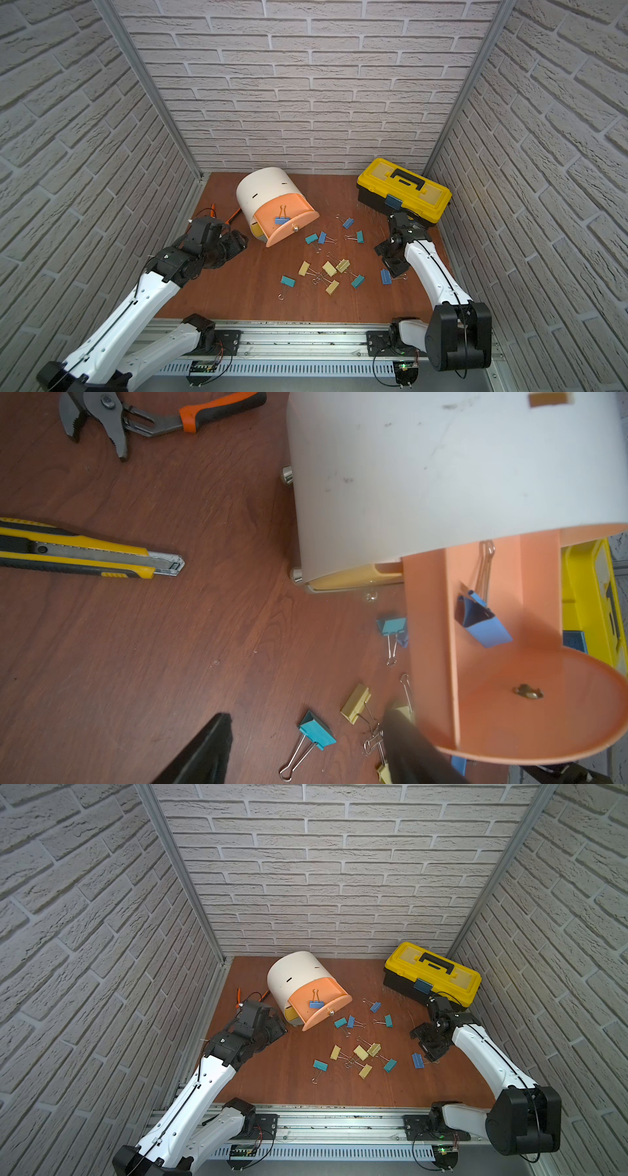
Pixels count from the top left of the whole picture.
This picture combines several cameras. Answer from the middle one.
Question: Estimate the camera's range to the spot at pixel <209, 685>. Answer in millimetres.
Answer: 246 mm

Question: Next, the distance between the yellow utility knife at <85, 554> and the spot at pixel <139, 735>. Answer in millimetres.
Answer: 166 mm

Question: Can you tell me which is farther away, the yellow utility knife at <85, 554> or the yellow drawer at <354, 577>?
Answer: the yellow utility knife

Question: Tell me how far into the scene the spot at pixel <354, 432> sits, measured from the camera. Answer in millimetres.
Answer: 136 mm

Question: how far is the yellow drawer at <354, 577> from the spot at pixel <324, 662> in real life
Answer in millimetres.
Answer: 198 mm

